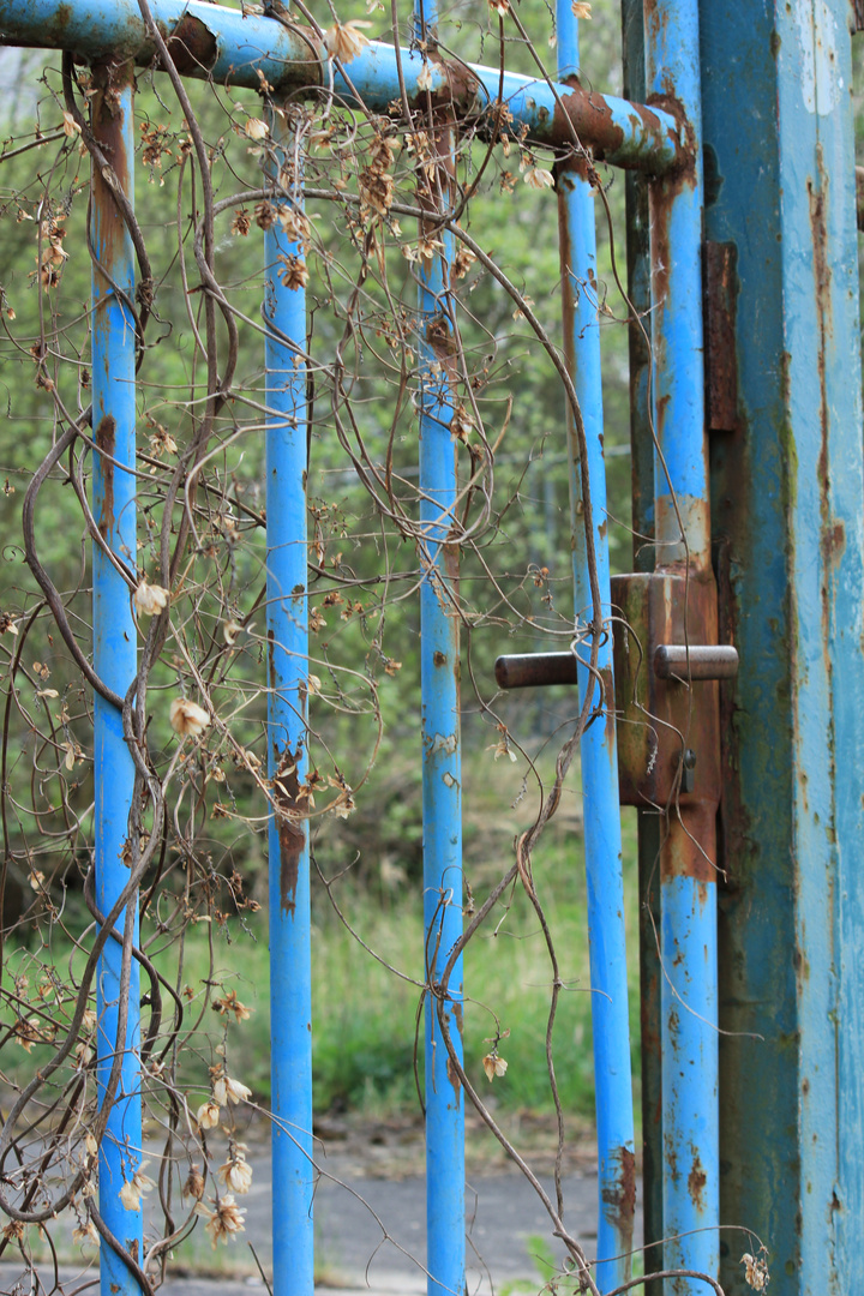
How far into the scene is the spot at pixel <519, 97>, counting from the camera?
a: 0.23 meters
b: 0.75 meters
c: 0.42 meters
d: 1.36 meters
d
In this image, is the spot at pixel <838, 235> over 3 meters away from the camera?
a: No
b: Yes
a
Where along the depth axis is the spot at pixel <306, 84>, counting from the camera?
a: 0.72 meters
b: 2.23 meters
c: 3.92 meters
d: 1.27 meters
d
